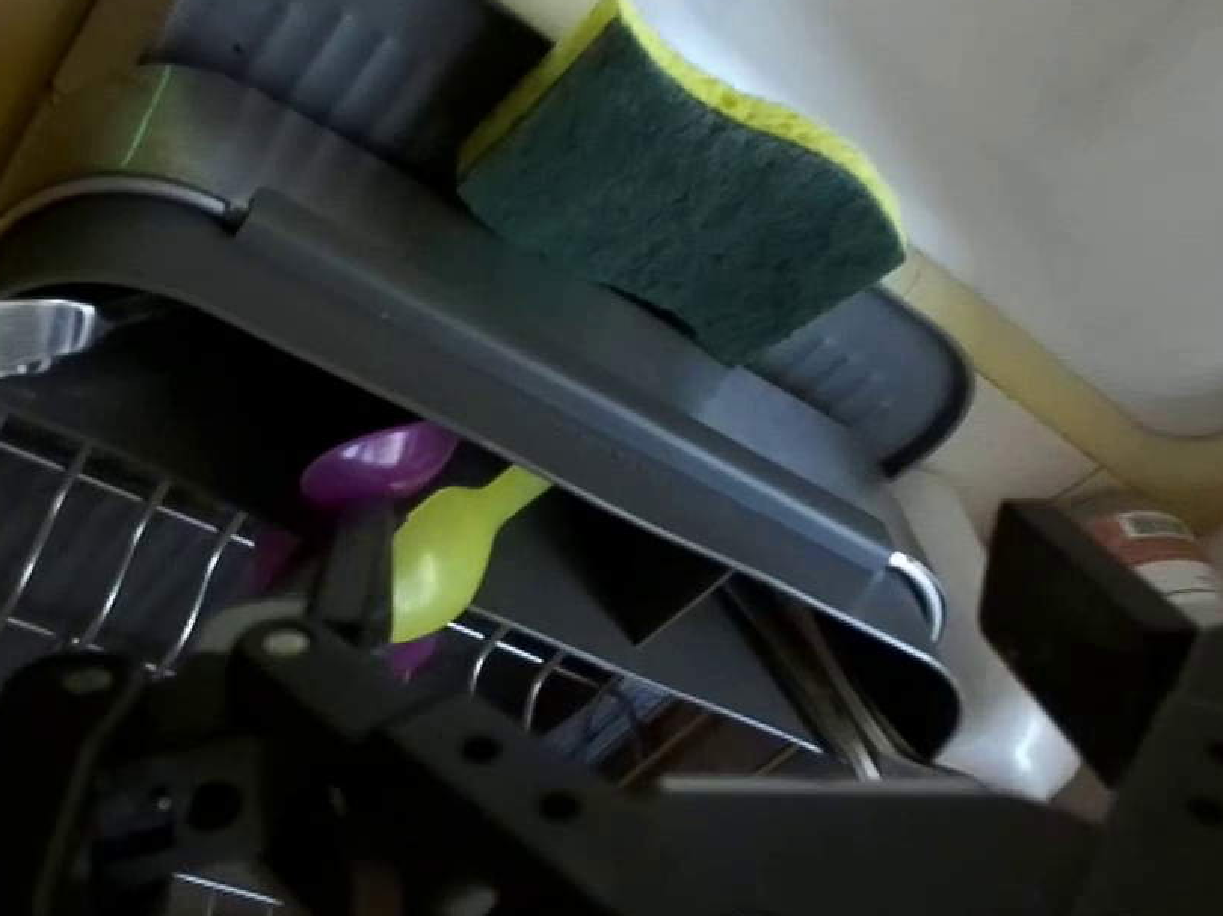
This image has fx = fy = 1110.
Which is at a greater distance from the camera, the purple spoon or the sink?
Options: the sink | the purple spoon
the sink
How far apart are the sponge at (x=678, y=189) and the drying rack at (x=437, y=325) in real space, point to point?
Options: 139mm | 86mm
86mm
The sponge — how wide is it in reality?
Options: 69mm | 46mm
69mm
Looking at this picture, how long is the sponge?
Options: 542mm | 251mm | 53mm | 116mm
116mm
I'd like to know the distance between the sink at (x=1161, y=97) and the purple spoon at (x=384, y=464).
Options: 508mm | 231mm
508mm
